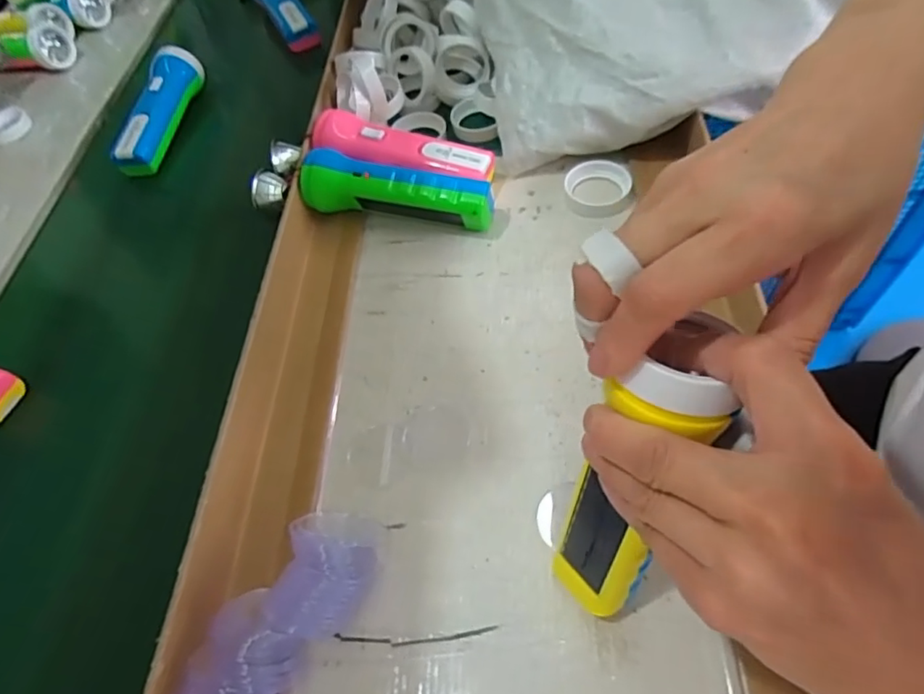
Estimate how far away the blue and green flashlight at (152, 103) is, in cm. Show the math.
Edges: (189, 51), (126, 175)
Real size ~ 15.1 cm
Size in the image = sqrt((189 - 126)**2 + (175 - 51)**2) = 139 px
Focal length ~ 570 px
Distance = focal length * real size / size in the image = 570 * 15.1 / 139 = 61.9 cm
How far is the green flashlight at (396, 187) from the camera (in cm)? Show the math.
Edges: (298, 175), (493, 216)
Real size ~ 16.6 cm
Size in the image = sqrt((493 - 298)**2 + (216 - 175)**2) = 199 px
Distance = focal length * real size / size in the image = 570 * 16.6 / 199 = 47.5 cm
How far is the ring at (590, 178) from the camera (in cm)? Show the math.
Edges: (563, 183), (632, 183)
Real size ~ 5.8 cm
Size in the image = 632 - 563 = 69 px
Distance = focal length * real size / size in the image = 570 * 5.8 / 69 = 47.9 cm
